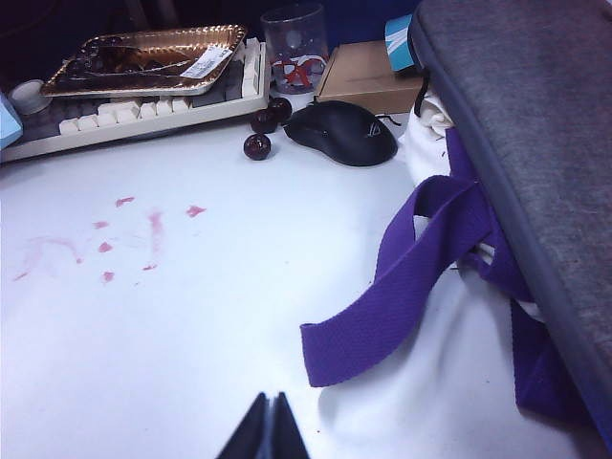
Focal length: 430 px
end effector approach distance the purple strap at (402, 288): 11.1 centimeters
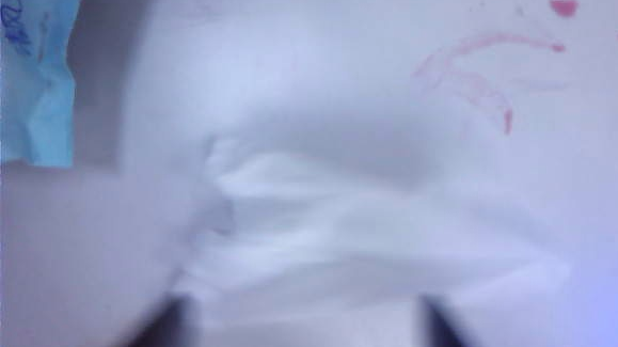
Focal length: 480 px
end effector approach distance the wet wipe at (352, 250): 11.6 centimeters
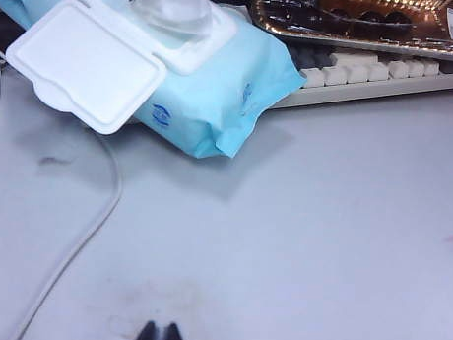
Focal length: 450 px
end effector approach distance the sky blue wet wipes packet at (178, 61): 23.9 centimeters
